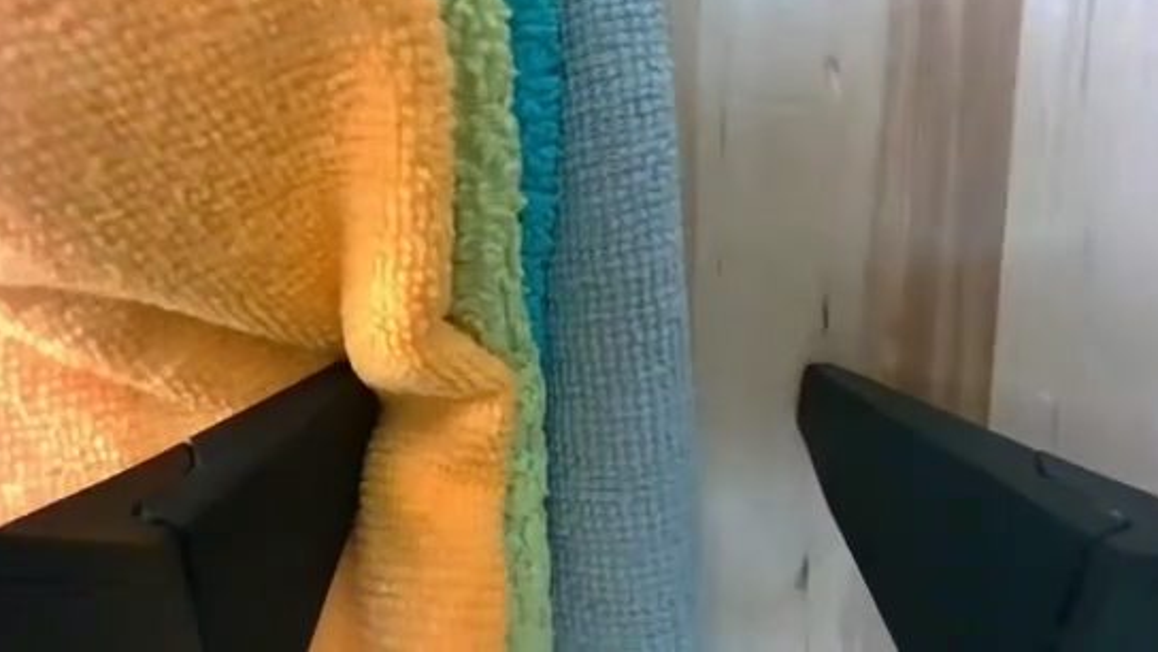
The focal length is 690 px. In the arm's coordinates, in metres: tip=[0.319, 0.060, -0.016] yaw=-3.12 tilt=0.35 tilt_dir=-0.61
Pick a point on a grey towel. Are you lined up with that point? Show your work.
Grey towel: pixel (616, 250)
Going straight down, the gripper lands at: (606, 394)
Offset right in the image ≈ 0.003 m
Offset up in the image ≈ 0.024 m
Image right, in the arm's axes = (cos(yaw), sin(yaw)) = (cos(-3.12), sin(-3.12)) = (-1.000, -0.022)
Image up, in the arm's axes = (-sin(yaw), cos(yaw)) = (0.022, -1.000)
Move = offset right * image right + offset up * image up = 0.003 * (-1.000, -0.022) + 0.024 * (0.022, -1.000) = (-0.002, -0.024) m
New position = tip + move = (0.319, 0.060) + (-0.002, -0.024) = (0.317, 0.036) m
Length of the move = sqrt((-0.002)^2 + (-0.024)^2) = 0.024 m
Lined up (within 0.02 m)? 0.024 >= 0.02, so no
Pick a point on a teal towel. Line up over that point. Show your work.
Teal towel: pixel (537, 99)
Going straight down, the gripper lands at: (606, 394)
Offset right in the image ≈ -0.008 m
Offset up in the image ≈ 0.045 m
Image right, in the arm's axes = (cos(yaw), sin(yaw)) = (cos(-3.12), sin(-3.12)) = (-1.000, -0.022)
Image up, in the arm's axes = (-sin(yaw), cos(yaw)) = (0.022, -1.000)
Move = offset right * image right + offset up * image up = -0.008 * (-1.000, -0.022) + 0.045 * (0.022, -1.000) = (0.009, -0.045) m
New position = tip + move = (0.319, 0.060) + (0.009, -0.045) = (0.328, 0.015) m
Length of the move = sqrt(0.009^2 + (-0.045)^2) = 0.046 m
Lined up before the move (within 0.02 m)? 0.046 >= 0.02, so no
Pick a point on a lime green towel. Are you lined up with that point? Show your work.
Lime green towel: pixel (477, 139)
Going straight down, the gripper lands at: (606, 394)
Offset right in the image ≈ -0.013 m
Offset up in the image ≈ 0.039 m
Image right, in the arm's axes = (cos(yaw), sin(yaw)) = (cos(-3.12), sin(-3.12)) = (-1.000, -0.022)
Image up, in the arm's axes = (-sin(yaw), cos(yaw)) = (0.022, -1.000)
Move = offset right * image right + offset up * image up = -0.013 * (-1.000, -0.022) + 0.039 * (0.022, -1.000) = (0.014, -0.039) m
New position = tip + move = (0.319, 0.060) + (0.014, -0.039) = (0.333, 0.021) m
Length of the move = sqrt(0.014^2 + (-0.039)^2) = 0.041 m
Lined up (within 0.02 m)? 0.041 >= 0.02, so no
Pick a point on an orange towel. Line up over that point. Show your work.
Orange towel: pixel (137, 163)
Going straight down, the gripper lands at: (606, 394)
Offset right in the image ≈ -0.051 m
Offset up in the image ≈ 0.036 m
Image right, in the arm's axes = (cos(yaw), sin(yaw)) = (cos(-3.12), sin(-3.12)) = (-1.000, -0.022)
Image up, in the arm's axes = (-sin(yaw), cos(yaw)) = (0.022, -1.000)
Move = offset right * image right + offset up * image up = -0.051 * (-1.000, -0.022) + 0.036 * (0.022, -1.000) = (0.052, -0.035) m
New position = tip + move = (0.319, 0.060) + (0.052, -0.035) = (0.371, 0.025) m
Length of the move = sqrt(0.052^2 + (-0.035)^2) = 0.063 m
Lined up before the move (within 0.02 m)? 0.063 >= 0.02, so no
